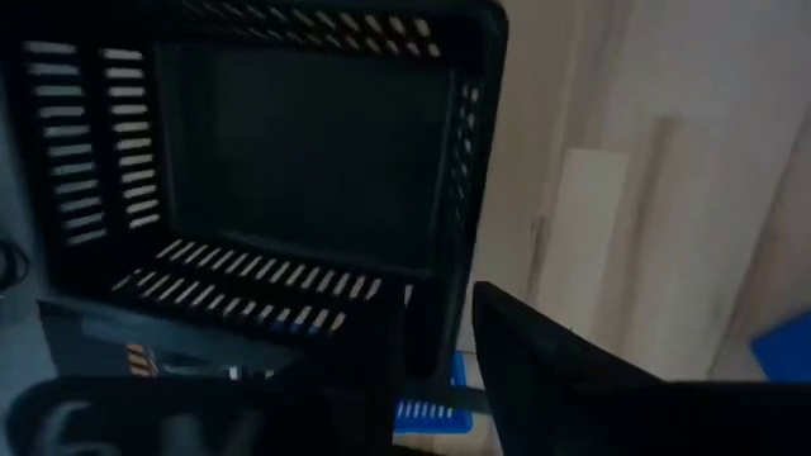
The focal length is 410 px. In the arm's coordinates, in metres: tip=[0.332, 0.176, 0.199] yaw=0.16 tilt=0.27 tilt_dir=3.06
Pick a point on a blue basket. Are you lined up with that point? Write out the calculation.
Blue basket: at (423, 417)
Where the gripper would land: (495, 180)
Gap right in the picture ≈ -0.043 m
Gap up in the picture ≈ -0.177 m
Picture right, in the arm's axes = (cos(yaw), sin(yaw)) = (cos(0.16), sin(0.16)) = (0.987, 0.159)
Picture up, in the arm's axes = (-sin(yaw), cos(yaw)) = (-0.159, 0.987)
Move = gap right · picture right + gap up · picture up = -0.043 · (0.987, 0.159) + (-0.177) · (-0.159, 0.987) = (-0.014, -0.182) m
Target = tip + move = (0.332, 0.176) + (-0.014, -0.182) = (0.318, -0.006) m
Length of the move = √((-0.014)² + (-0.182)²) = 0.183 m
Lined up (within 0.02 m)? 0.183 ≥ 0.02, so no
